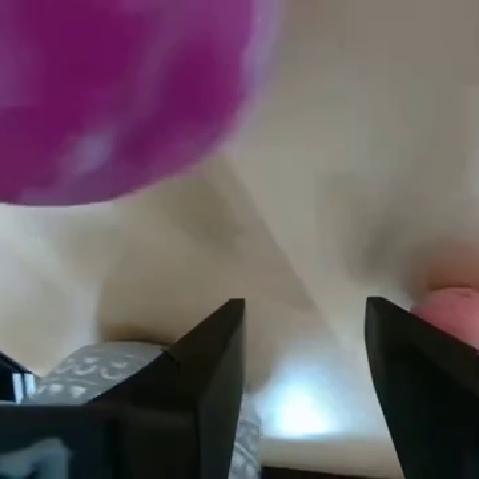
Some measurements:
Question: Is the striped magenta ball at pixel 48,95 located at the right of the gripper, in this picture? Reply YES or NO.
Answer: NO

